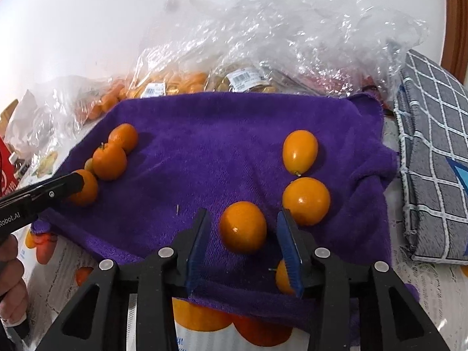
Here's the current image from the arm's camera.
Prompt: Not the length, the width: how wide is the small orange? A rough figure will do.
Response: 3 centimetres

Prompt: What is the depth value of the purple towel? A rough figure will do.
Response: 23 centimetres

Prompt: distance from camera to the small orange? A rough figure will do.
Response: 12 centimetres

